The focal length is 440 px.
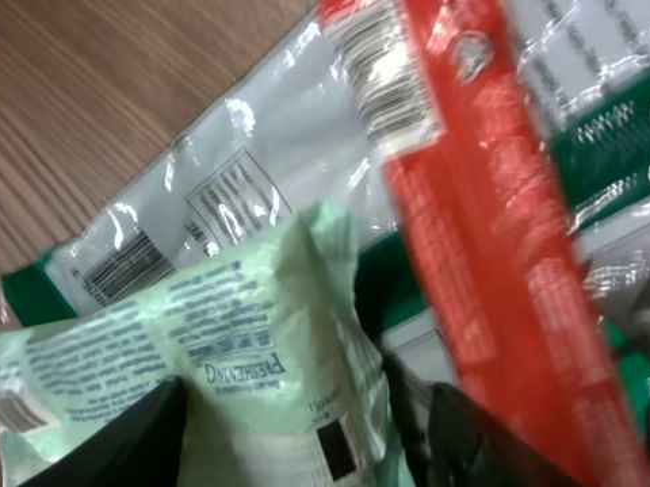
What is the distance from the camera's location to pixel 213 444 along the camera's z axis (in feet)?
0.30

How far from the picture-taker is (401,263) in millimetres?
101

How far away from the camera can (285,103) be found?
0.11 metres

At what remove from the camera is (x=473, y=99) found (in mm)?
83

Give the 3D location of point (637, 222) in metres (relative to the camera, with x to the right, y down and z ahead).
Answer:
(0.058, -0.004, 0.084)

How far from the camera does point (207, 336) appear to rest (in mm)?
82

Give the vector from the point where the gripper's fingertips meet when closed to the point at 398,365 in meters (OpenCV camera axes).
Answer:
(0.021, -0.006, 0.009)

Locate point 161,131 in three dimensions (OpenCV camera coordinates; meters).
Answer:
(-0.049, -0.033, 0.129)

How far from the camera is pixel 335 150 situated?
0.352ft

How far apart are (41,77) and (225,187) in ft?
0.27

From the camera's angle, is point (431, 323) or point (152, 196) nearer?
point (431, 323)

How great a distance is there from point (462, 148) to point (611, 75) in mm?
30

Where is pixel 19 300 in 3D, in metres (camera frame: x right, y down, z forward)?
(-0.110, 0.021, 0.153)

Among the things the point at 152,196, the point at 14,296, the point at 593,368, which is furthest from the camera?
the point at 14,296

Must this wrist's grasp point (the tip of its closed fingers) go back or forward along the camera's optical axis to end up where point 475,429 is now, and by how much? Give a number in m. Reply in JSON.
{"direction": "back", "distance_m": 0.022}

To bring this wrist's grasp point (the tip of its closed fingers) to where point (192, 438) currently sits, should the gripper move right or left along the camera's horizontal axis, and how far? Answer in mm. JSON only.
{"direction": "left", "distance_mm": 24}

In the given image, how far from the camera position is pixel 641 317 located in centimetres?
8.6

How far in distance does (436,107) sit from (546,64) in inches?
0.92

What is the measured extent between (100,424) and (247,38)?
0.10m

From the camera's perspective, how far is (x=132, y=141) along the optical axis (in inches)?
5.25

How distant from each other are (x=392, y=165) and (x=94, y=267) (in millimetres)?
106

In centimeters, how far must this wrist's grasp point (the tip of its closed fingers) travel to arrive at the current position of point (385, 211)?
4.6

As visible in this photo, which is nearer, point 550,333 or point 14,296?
point 550,333

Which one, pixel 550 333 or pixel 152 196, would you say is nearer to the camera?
pixel 550 333

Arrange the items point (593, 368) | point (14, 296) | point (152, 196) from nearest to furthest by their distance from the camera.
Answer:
1. point (593, 368)
2. point (152, 196)
3. point (14, 296)

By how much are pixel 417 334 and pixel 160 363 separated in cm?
5.6

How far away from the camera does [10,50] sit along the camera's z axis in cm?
14.8
